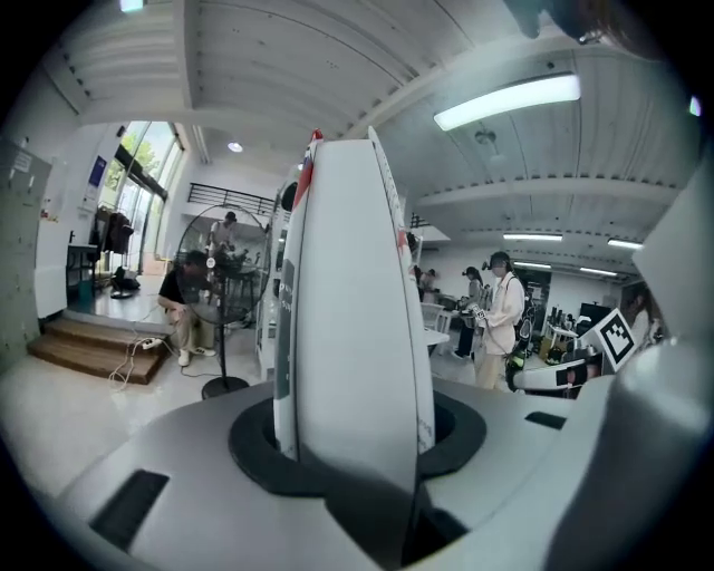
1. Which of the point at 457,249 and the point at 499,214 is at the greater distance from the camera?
The point at 457,249
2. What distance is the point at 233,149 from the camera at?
481 centimeters
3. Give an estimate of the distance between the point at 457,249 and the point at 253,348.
593 centimeters
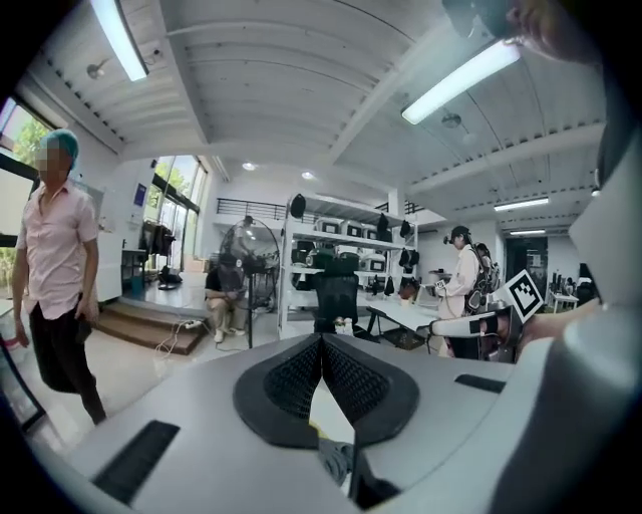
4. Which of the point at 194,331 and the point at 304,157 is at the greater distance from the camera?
The point at 304,157
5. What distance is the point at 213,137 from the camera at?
173 centimeters
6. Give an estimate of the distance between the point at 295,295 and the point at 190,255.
628 centimeters
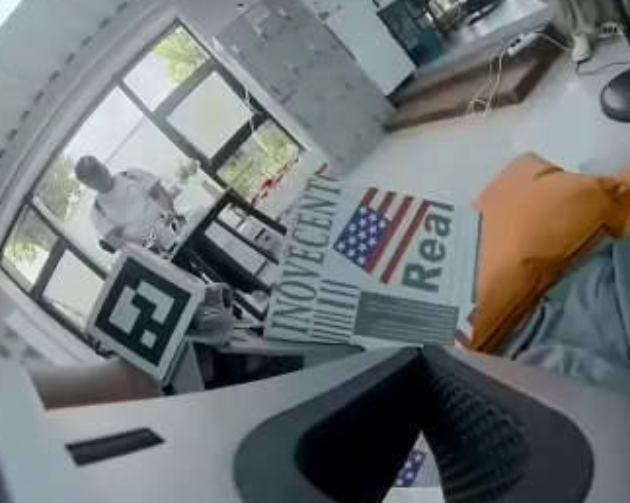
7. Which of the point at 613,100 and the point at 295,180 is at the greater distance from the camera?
The point at 295,180
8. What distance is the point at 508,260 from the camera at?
40 centimeters
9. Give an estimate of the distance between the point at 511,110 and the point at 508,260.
145 centimeters
